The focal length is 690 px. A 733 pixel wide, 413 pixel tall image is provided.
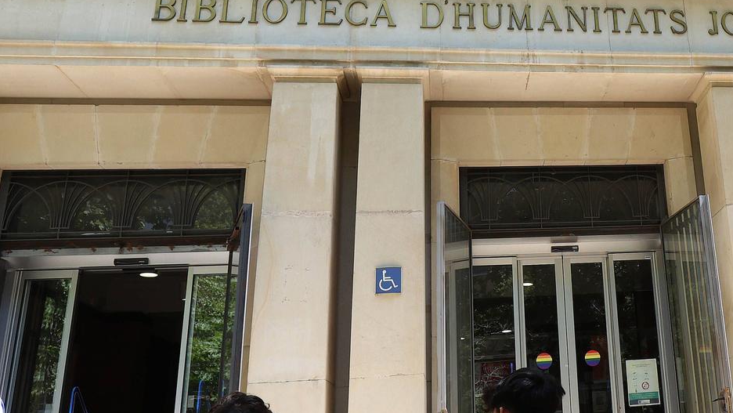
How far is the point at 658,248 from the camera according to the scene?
23.6ft

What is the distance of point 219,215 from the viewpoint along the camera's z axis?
7646 mm

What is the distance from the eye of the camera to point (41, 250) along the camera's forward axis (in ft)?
25.4

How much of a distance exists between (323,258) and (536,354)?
8.30 ft

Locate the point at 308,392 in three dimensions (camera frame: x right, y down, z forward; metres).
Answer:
(-0.44, 1.54, 5.85)

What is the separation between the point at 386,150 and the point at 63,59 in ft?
9.99

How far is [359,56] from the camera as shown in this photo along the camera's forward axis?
7.05 metres

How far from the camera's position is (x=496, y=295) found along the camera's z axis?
7.35 m

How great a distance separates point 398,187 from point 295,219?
3.11ft

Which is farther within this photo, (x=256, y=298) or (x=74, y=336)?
(x=74, y=336)

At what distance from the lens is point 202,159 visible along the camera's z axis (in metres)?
7.69

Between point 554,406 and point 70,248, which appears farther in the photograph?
point 70,248

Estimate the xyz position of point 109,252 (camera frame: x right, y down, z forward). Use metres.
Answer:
(-2.49, 0.52, 7.82)

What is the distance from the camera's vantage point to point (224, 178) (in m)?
7.79

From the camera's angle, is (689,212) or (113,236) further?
(113,236)

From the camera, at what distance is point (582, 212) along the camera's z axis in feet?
23.8

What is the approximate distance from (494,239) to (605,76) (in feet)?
6.68

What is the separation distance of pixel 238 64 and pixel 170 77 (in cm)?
68

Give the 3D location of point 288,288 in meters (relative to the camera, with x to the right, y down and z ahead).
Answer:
(-0.62, 0.72, 6.24)

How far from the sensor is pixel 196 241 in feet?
24.9

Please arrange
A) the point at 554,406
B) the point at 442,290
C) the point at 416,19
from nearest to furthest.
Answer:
1. the point at 554,406
2. the point at 442,290
3. the point at 416,19

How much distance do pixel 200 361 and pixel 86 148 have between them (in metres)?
2.42

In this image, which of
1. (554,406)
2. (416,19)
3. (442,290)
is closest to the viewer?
(554,406)
